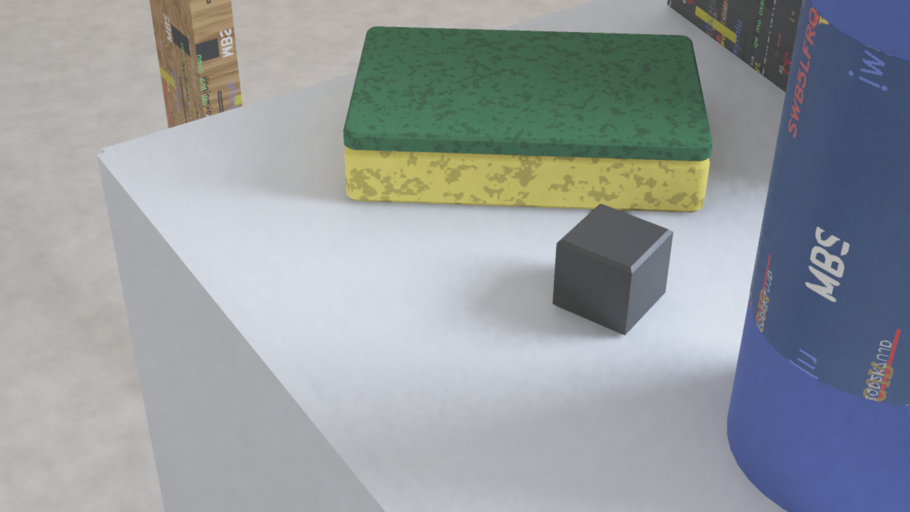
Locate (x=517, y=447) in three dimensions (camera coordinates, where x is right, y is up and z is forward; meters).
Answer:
(0.015, -0.046, 0.306)

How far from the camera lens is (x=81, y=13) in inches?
127.56

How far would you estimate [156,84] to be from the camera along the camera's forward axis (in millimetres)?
2950

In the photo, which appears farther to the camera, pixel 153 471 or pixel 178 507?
pixel 153 471

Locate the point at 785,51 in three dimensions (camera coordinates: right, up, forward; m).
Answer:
(0.112, 0.069, 0.437)

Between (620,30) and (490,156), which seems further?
(620,30)

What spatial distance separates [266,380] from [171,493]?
17.2cm

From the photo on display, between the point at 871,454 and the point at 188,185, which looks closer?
the point at 871,454

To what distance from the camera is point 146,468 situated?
1984 millimetres

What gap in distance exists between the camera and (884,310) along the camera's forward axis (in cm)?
24.9

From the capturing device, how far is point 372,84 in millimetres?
397

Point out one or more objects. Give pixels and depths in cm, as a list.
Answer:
- block [611, 268]: 32.9 cm

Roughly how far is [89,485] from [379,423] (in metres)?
1.756

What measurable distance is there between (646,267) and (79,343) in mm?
2018

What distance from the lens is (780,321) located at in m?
0.270

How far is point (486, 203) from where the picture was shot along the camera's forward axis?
1.263ft

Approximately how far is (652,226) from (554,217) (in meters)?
0.048

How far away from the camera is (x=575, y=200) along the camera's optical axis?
1.255 feet
